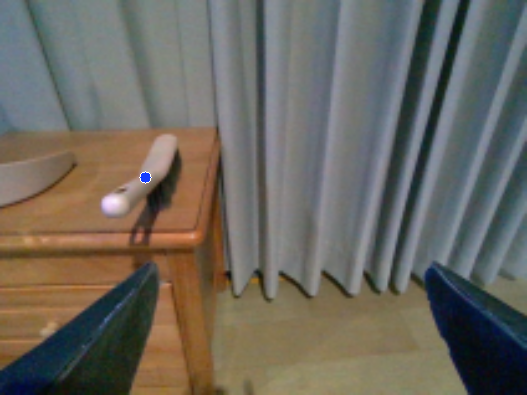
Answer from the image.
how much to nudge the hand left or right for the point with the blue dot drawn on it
15.0 cm left
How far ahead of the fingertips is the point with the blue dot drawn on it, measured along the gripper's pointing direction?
About 27.5 cm
